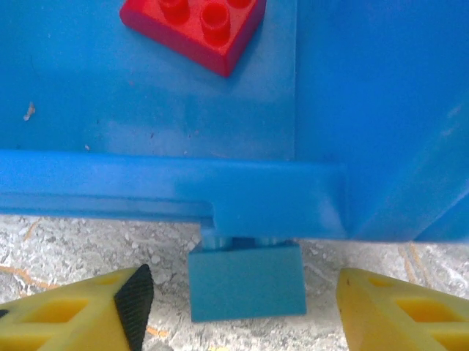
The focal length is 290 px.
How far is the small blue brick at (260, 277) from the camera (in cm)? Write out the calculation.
Physical span ≈ 3.1 cm
Edges: (189, 282), (303, 274)
Span in the image = sqrt((303 - 189)^2 + (282 - 274)^2) = 114 px
Distance = focal length * physical span / span in the image = 290 * 3.1 / 114 = 7.9 cm
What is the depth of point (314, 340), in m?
0.108
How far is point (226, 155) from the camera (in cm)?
11.1
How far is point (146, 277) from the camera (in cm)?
8.9
